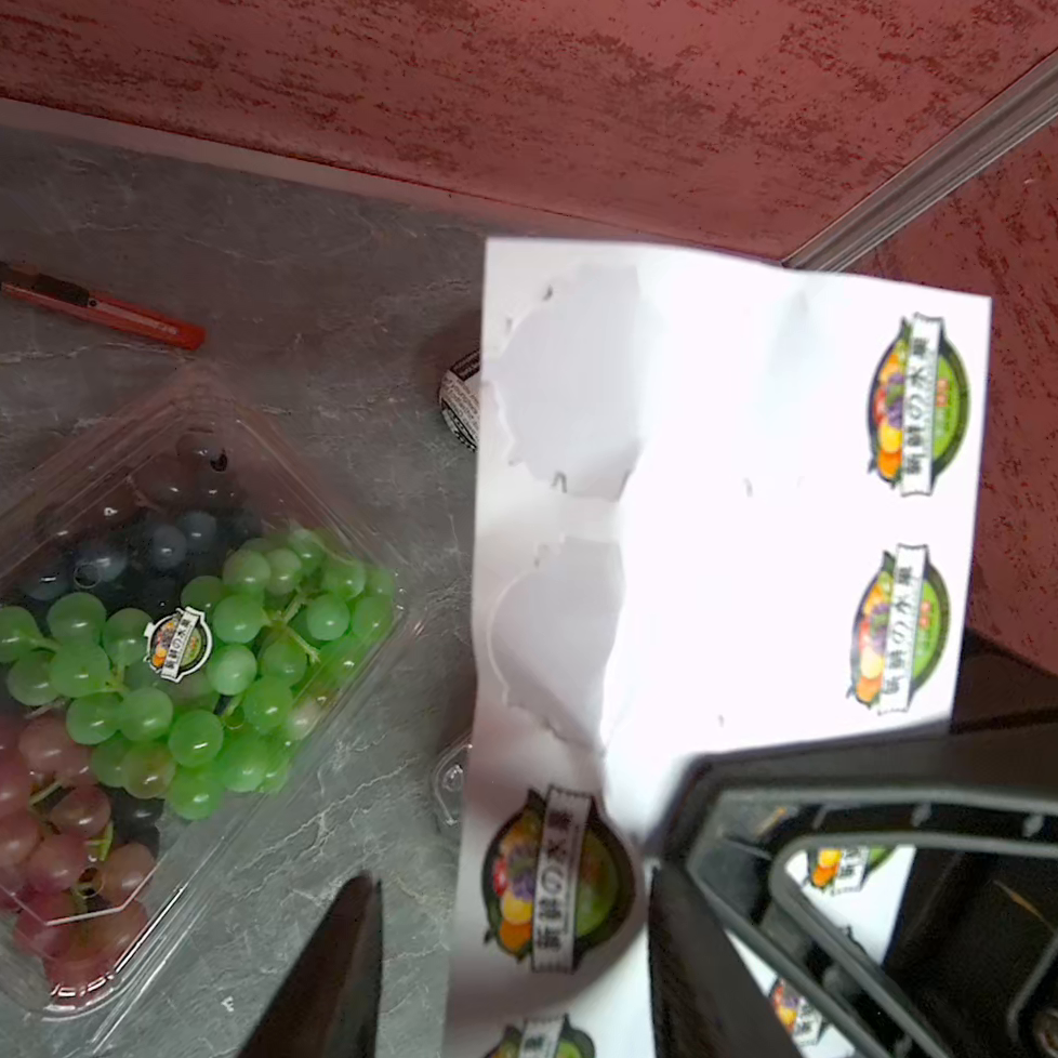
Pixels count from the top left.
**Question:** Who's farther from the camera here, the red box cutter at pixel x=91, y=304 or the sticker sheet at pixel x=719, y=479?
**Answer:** The red box cutter.

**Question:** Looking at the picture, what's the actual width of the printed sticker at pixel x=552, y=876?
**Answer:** About 2.0 cm.

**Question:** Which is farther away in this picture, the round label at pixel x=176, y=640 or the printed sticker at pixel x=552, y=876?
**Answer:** The round label.

